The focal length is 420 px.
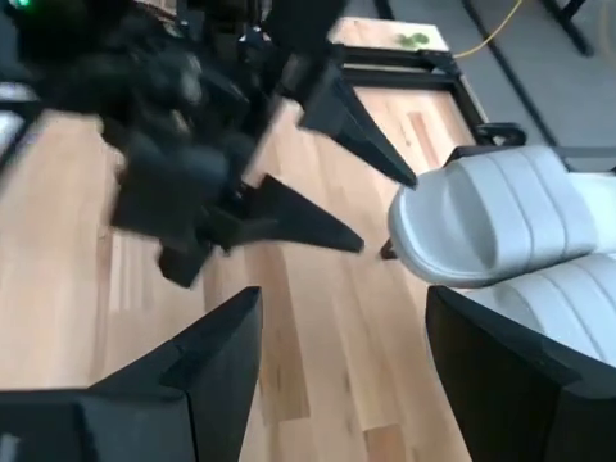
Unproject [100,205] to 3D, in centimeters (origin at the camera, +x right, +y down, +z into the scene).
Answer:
(-22.1, -2.7, 44.3)

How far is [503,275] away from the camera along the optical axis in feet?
0.897

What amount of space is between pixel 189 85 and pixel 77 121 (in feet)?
1.283

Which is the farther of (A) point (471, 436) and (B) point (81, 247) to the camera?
(B) point (81, 247)

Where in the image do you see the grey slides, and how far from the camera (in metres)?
(534,223), 0.272 metres

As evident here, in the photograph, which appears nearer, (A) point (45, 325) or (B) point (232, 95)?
(B) point (232, 95)

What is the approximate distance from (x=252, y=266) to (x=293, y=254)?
0.156 ft

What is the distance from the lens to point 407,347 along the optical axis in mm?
425

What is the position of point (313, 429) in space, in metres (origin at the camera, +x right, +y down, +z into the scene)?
(0.005, 0.176, 0.366)

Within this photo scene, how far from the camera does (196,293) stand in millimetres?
412

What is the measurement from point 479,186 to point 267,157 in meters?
0.297

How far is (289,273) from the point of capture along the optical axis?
0.443 metres

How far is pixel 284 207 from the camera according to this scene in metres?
0.242

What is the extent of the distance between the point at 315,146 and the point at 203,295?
0.250 meters

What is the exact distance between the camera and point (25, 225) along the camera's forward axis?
415 mm

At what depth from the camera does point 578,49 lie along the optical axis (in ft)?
8.785

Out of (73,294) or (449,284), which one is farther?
(73,294)

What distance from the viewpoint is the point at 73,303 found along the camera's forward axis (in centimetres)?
38.3
